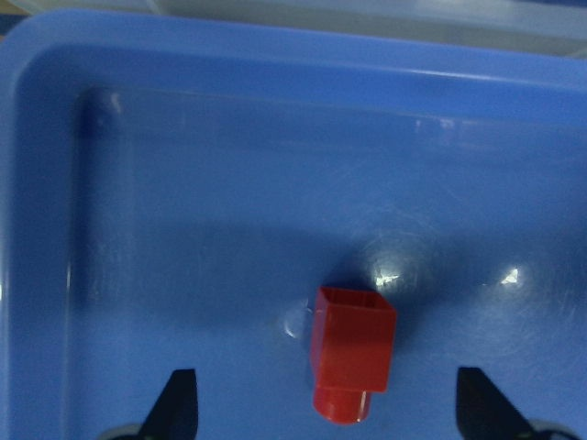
Query: Given the spot at pixel <190, 23> and the spot at pixel <545, 165>, return the one closer to the camera.
Result: the spot at pixel <190, 23>
Query: How far from the camera would you say the spot at pixel <292, 335> is?
Result: approximately 8.6 inches
Query: Does the spot at pixel <242, 139> sit beyond the 20 inches mark from the camera?
Result: nope
Query: Can you tell if the spot at pixel <226, 233> is more than 5 inches away from the camera?
Result: yep
Query: distance from camera to the spot at pixel <563, 125>?
Result: approximately 8.6 inches
Query: At what distance from the camera does the spot at pixel <421, 324> appear?
Result: approximately 8.7 inches
